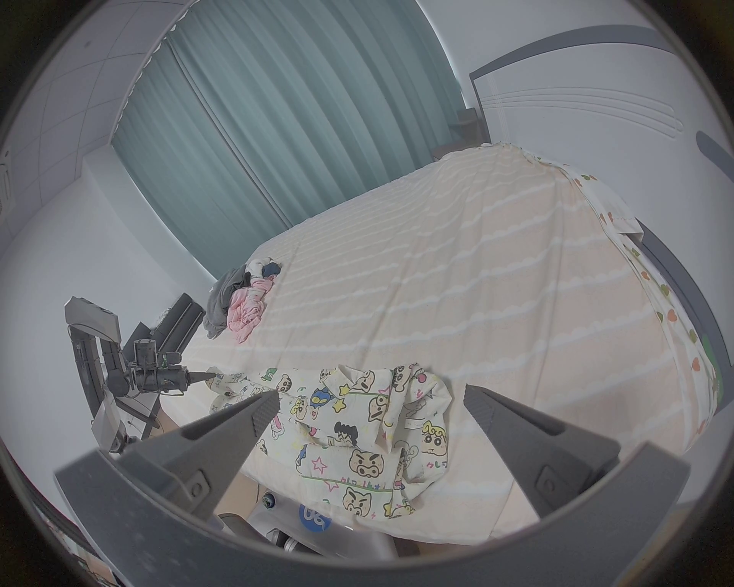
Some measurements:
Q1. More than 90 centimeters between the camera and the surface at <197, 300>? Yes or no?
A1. Yes.

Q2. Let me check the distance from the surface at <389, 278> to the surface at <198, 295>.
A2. Looks like 279.6 centimeters.

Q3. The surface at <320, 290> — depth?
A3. Depth: 60.6 centimeters.

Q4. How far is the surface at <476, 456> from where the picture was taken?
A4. I'd say 17.6 centimeters.

